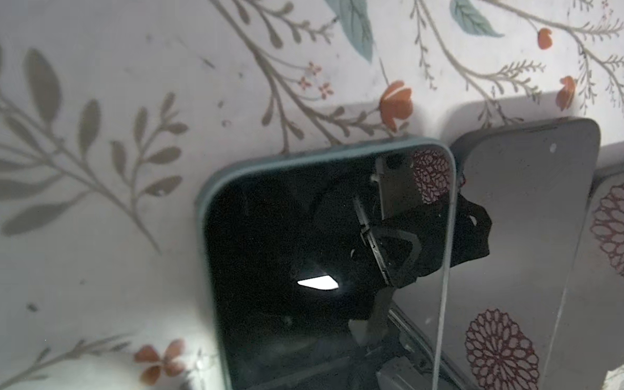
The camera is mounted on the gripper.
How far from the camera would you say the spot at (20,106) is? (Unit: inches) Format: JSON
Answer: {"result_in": 2.6}
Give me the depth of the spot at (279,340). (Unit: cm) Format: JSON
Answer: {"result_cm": 9.3}
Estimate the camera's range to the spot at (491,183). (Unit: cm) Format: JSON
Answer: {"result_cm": 10.9}
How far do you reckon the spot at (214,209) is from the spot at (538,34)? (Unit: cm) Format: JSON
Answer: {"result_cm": 11.5}
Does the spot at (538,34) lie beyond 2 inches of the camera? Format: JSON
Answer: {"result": true}
